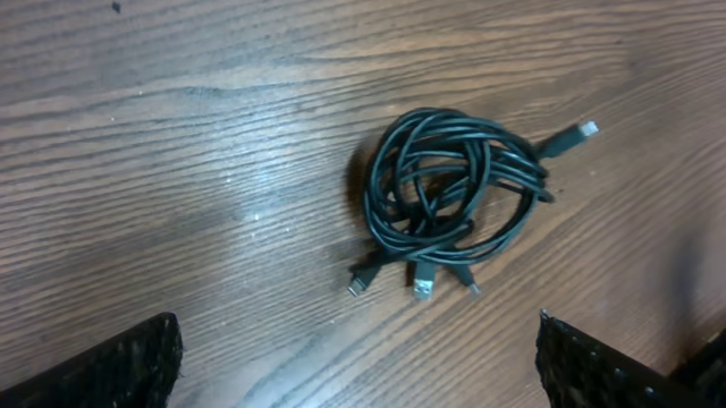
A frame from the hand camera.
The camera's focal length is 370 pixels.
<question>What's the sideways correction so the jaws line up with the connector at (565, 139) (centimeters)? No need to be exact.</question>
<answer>Right 13 centimeters</answer>
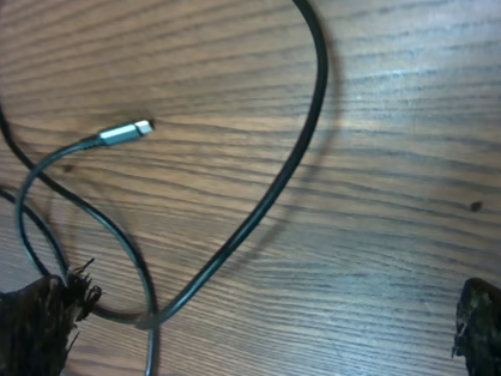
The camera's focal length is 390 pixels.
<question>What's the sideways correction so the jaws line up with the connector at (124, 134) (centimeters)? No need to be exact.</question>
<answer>Left 8 centimeters</answer>
